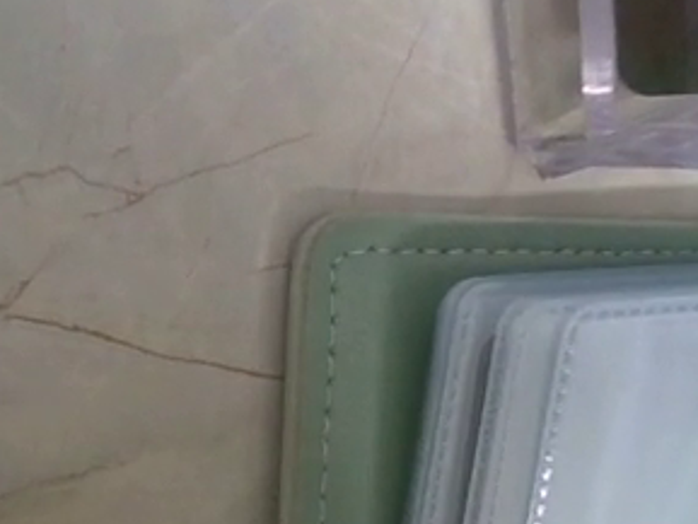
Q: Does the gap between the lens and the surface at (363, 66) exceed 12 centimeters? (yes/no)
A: No
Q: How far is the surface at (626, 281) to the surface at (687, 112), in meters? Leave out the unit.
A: 0.023
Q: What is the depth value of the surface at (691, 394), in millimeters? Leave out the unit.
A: 111
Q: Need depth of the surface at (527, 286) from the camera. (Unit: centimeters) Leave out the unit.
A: 10.0
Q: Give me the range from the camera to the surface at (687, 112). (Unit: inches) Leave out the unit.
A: 3.6
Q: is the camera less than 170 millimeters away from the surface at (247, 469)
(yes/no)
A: Yes
